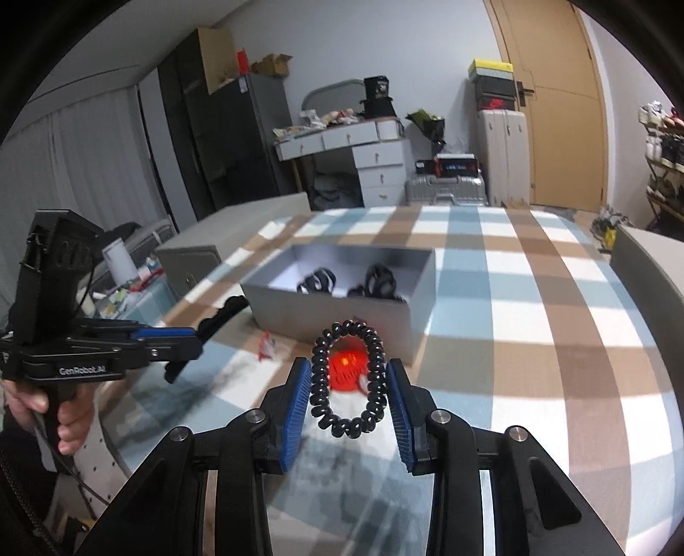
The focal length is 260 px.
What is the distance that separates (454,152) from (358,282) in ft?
5.454

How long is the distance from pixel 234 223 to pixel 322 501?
0.653 metres

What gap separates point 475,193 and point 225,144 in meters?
2.025

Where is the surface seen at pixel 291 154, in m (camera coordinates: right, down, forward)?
(-0.439, -1.079, 1.755)

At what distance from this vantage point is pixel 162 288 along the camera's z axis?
0.789m

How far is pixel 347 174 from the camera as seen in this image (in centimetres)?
200.5

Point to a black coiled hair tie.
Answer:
(349, 379)

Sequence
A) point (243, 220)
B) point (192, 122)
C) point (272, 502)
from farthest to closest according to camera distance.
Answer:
point (192, 122), point (243, 220), point (272, 502)

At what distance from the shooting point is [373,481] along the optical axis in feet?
0.456

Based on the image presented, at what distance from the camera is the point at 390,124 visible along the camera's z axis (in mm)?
1443

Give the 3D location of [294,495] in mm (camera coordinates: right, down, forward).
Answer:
(-37, 132, 137)

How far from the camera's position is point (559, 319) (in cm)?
21.0

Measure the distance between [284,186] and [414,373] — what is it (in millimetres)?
2128

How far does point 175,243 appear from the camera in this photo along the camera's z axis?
659mm

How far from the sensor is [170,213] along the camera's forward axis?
2602mm

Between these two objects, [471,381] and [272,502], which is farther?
[471,381]

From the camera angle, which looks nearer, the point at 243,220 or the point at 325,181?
the point at 243,220

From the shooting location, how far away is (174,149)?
2067 millimetres
